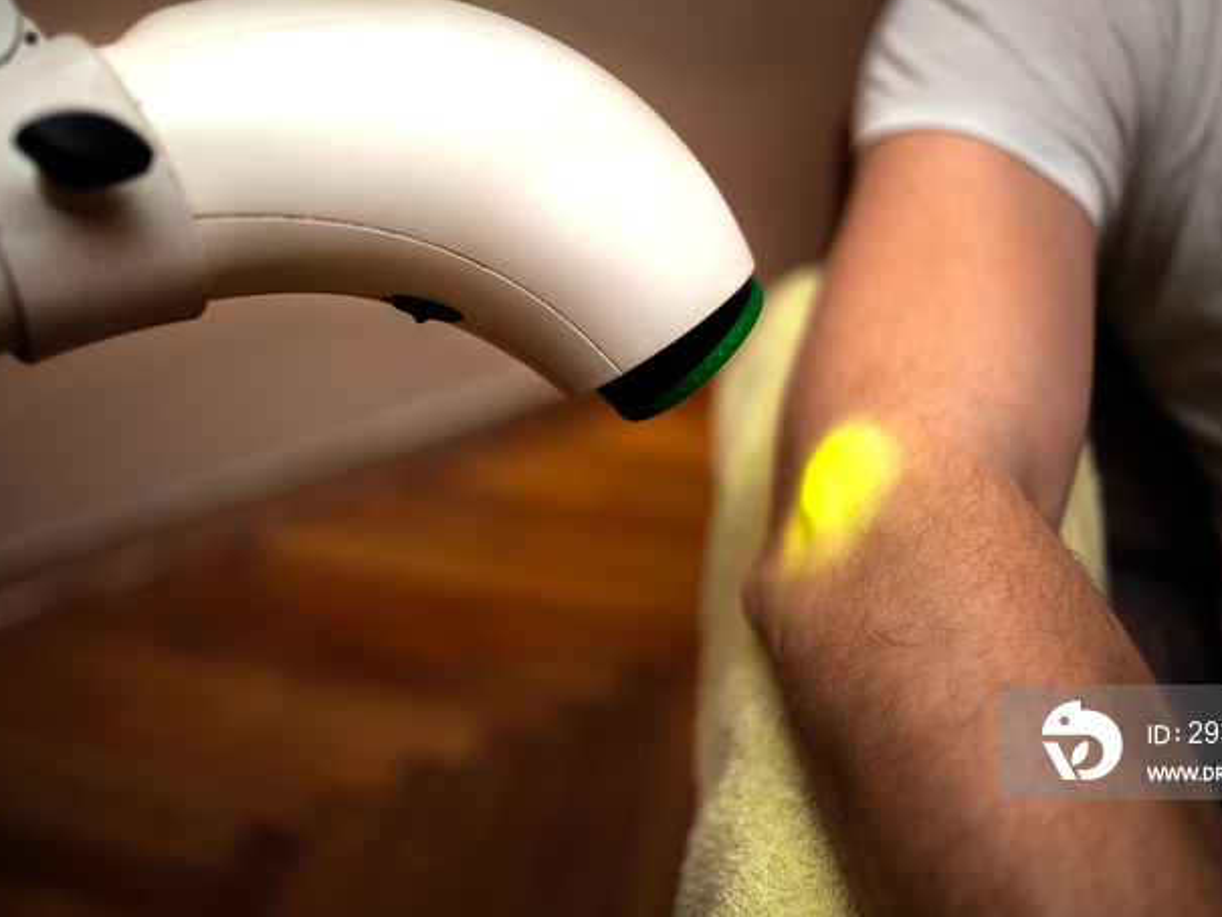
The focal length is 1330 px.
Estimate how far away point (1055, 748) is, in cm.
49.9
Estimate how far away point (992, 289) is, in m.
0.65
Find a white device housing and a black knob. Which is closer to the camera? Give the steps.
White device housing: at (435, 170), depth ≈ 43.8 cm
Black knob: at (83, 150), depth ≈ 38.8 cm
Comparison: 38.8 < 43.8
Closer: black knob
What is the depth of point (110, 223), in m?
0.41
